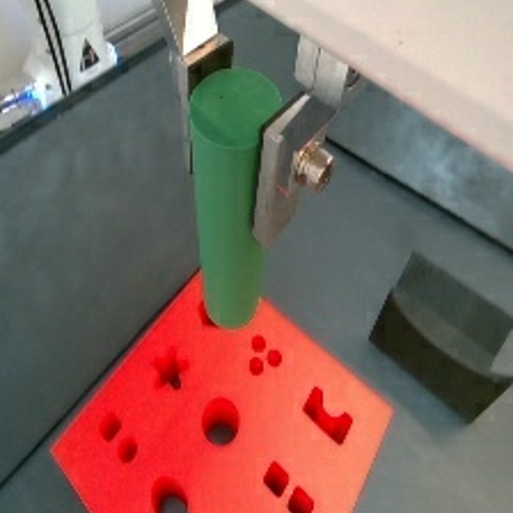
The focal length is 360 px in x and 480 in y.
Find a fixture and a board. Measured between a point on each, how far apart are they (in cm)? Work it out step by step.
Fixture: at (452, 330), depth ≈ 42.9 cm
Board: at (133, 456), depth ≈ 34.4 cm
Offset in the image plane ≈ 37.4 cm
Depth offset = 42.9 - 34.4 = 8.5 cm
Straight-line distance = sqrt(offset in the image plane^2 + depth offset^2) = sqrt(37.4^2 + 8.5^2) = 38.4 cm
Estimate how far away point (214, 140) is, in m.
0.119
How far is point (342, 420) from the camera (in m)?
0.343
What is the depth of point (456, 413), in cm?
38.6
